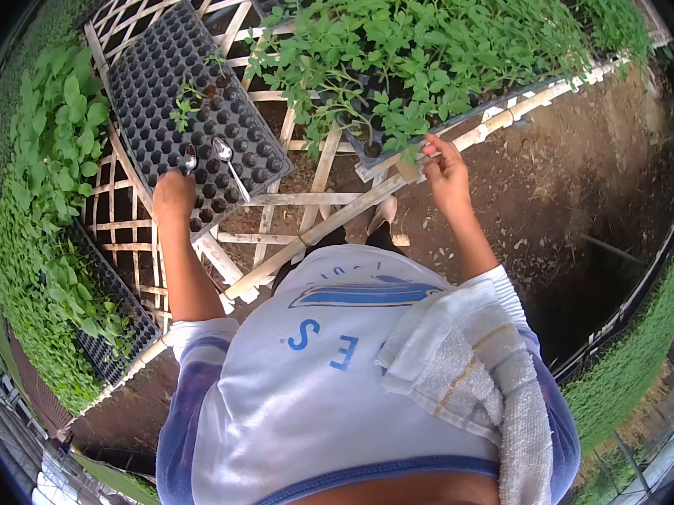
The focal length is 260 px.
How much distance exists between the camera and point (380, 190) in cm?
52.0

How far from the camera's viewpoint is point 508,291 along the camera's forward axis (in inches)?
13.85

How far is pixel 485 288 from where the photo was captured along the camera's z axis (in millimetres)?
189

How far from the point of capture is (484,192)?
139.2 cm

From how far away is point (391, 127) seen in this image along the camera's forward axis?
35.0 cm

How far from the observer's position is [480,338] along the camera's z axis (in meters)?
0.168

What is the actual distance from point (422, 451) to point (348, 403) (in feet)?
0.201

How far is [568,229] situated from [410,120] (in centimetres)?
216.2

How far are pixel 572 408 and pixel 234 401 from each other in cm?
161.2

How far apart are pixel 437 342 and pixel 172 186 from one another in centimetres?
42.2

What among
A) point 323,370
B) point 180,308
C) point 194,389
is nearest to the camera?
point 323,370

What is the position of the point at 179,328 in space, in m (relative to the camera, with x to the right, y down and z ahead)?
(-0.240, 0.115, 0.333)

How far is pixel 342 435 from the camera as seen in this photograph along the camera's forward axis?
0.137m

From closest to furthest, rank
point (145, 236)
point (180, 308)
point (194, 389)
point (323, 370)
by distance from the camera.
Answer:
point (323, 370) → point (194, 389) → point (180, 308) → point (145, 236)

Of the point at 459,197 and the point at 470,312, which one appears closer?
the point at 470,312

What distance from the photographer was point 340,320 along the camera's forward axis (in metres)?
0.191

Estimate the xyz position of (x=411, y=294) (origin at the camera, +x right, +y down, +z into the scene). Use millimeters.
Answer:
(63, 36, 212)

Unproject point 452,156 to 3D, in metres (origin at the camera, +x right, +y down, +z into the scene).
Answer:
(0.176, -0.148, 0.356)

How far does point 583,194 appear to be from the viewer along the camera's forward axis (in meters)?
1.375

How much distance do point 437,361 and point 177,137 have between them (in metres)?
0.613

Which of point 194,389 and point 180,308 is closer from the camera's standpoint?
point 194,389

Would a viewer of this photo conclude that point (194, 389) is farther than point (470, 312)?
Yes

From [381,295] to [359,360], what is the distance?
0.062 m
